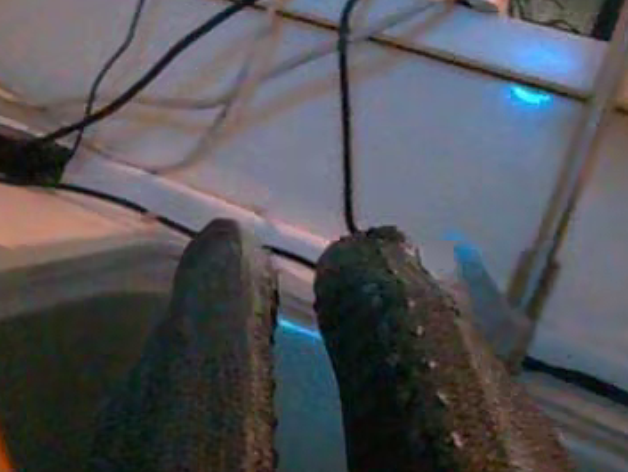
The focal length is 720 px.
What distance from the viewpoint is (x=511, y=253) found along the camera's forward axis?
0.518m

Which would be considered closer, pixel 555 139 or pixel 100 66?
pixel 555 139

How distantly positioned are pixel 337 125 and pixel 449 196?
99 millimetres

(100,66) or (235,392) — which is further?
(100,66)

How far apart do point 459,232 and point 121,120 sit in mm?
293

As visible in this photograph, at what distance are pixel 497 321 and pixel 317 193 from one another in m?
0.174

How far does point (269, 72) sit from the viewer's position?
21.89 inches

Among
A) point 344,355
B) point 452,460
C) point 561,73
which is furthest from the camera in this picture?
point 561,73

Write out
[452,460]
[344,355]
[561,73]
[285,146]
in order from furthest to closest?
[285,146] → [561,73] → [344,355] → [452,460]

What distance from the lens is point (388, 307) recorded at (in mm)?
79

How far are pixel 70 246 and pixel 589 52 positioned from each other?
0.369m

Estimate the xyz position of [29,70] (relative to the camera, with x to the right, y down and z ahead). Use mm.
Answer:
(-258, -149, 622)

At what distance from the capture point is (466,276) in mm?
459

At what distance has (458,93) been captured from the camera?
1.704 feet

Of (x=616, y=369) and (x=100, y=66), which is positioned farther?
(x=100, y=66)

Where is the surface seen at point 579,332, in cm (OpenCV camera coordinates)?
(18.6, 6.8, 52.7)

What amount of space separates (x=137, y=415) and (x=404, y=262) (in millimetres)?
39

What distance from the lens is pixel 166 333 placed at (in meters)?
0.075

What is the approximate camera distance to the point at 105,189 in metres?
0.601

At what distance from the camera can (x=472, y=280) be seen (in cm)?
45.7

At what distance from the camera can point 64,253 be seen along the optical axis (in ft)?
1.496

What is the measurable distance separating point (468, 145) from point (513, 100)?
43mm

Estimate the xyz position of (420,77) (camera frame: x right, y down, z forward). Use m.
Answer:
(0.077, -0.115, 0.525)
